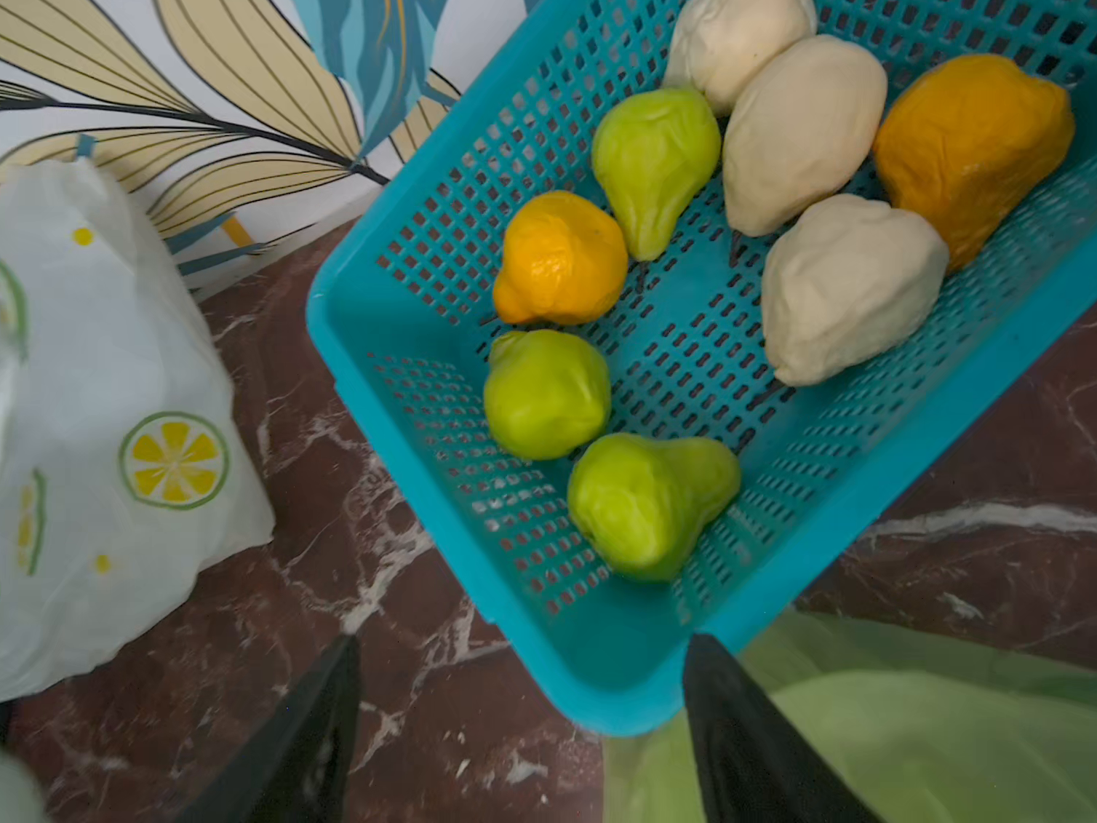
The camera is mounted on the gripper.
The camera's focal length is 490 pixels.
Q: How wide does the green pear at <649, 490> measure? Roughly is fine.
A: 6 centimeters
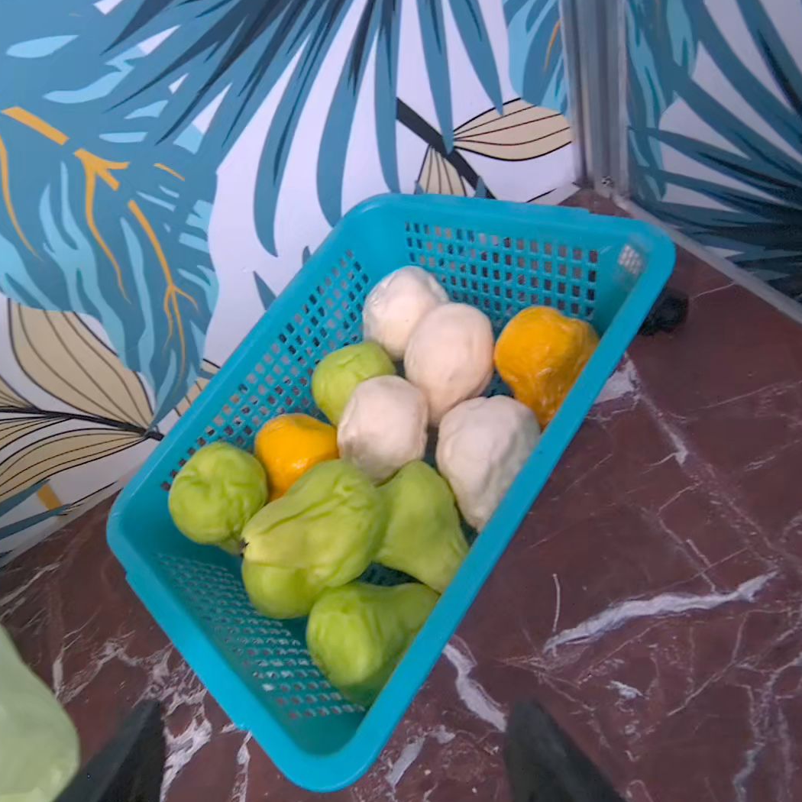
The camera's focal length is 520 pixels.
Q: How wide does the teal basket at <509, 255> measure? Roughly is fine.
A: 36 centimeters
